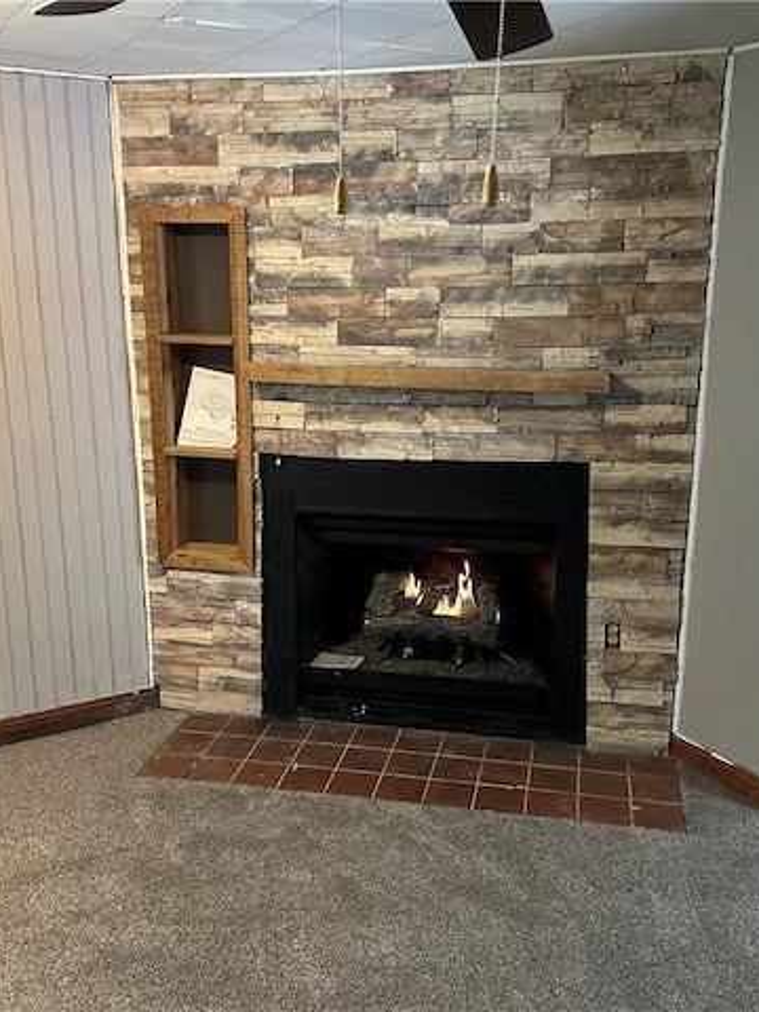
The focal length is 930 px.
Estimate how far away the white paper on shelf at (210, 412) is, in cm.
315.2
